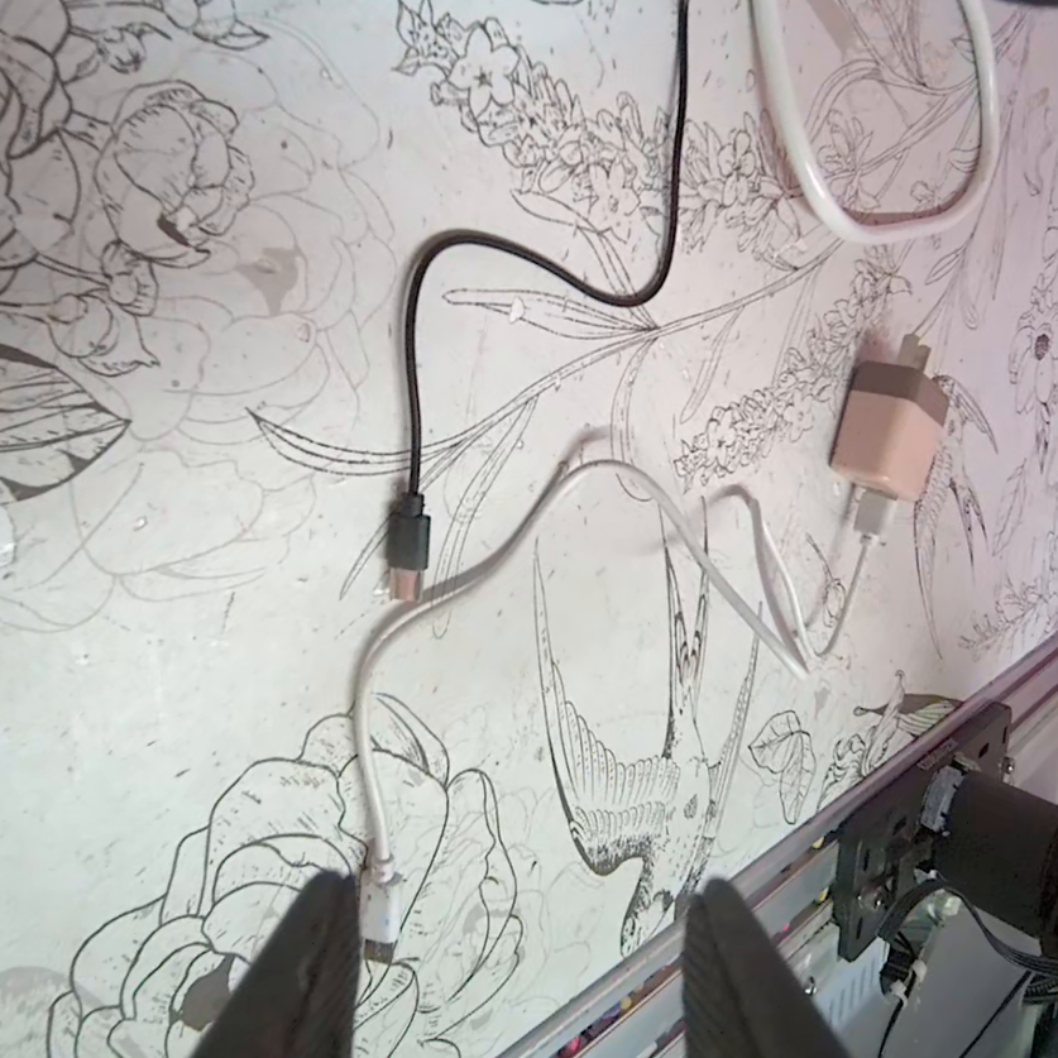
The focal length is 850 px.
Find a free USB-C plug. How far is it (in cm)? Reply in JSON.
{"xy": [408, 541], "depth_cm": 20.5}
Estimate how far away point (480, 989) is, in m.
0.256
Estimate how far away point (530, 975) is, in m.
0.269
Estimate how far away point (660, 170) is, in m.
0.254
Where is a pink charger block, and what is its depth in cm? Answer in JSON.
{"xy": [884, 437], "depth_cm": 33.5}
